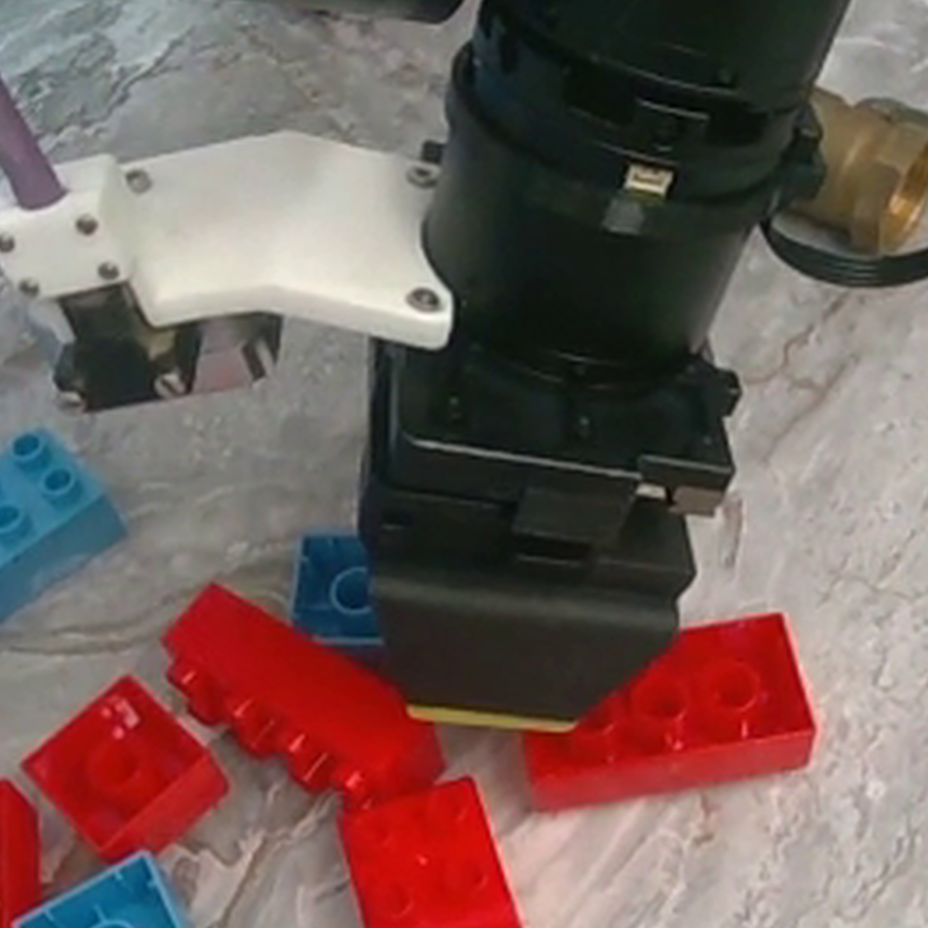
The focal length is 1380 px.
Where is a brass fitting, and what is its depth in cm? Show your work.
Location: (880, 155)
Edge pixels: (846, 235), (882, 118)
Apparent span = √((882 - 846)² + (235 - 118)²) = 122 px
True span ≈ 3.4 cm
Distance = focal length × true span / apparent span = 1380 × 3.4 / 122 = 38.5 cm
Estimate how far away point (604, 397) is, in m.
0.245
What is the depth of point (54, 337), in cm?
23.8
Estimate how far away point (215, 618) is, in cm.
31.7
